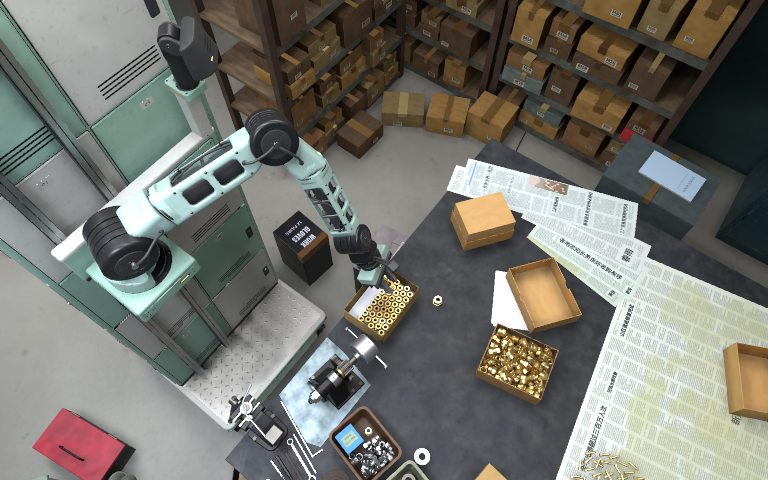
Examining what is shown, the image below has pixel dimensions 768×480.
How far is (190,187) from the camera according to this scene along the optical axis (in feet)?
3.665

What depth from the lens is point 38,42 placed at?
93.2 cm

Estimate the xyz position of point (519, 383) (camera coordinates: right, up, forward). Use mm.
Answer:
(359, -381, 1450)

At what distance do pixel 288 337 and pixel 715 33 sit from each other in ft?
6.370

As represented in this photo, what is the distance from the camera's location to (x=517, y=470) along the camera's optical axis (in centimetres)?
139.0

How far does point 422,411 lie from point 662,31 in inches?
65.95

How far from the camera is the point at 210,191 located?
3.741ft

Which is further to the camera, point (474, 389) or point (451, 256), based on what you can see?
point (451, 256)

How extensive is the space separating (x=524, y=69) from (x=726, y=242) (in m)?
1.251

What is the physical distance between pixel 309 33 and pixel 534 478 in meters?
1.864

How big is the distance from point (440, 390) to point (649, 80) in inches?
62.97

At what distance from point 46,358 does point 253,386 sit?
3.121 feet

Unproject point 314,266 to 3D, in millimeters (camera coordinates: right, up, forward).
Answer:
(-301, -115, 2369)

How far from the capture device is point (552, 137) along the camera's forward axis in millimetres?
2801

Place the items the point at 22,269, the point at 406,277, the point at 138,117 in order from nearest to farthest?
the point at 138,117
the point at 406,277
the point at 22,269

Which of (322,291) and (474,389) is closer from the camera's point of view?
(474,389)

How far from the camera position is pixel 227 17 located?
2155 mm

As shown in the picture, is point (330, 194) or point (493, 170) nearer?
point (330, 194)

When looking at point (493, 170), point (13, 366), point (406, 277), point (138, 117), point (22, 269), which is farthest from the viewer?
point (22, 269)

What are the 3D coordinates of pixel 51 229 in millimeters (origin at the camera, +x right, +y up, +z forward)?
(-685, 22, 1127)

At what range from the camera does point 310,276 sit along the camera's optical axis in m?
2.402

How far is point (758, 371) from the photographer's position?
1.511m

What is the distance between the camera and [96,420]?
218.3cm
